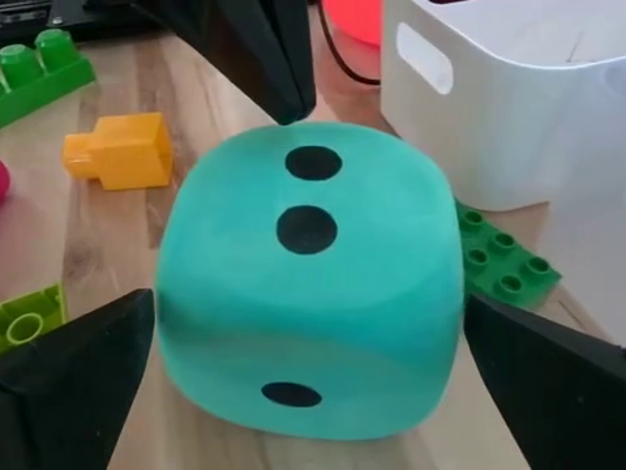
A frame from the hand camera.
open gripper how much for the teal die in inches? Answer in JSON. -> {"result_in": 3.0}
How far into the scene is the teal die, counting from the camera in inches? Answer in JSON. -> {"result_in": 3.9}
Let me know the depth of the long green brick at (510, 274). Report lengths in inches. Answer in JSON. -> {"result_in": 6.5}
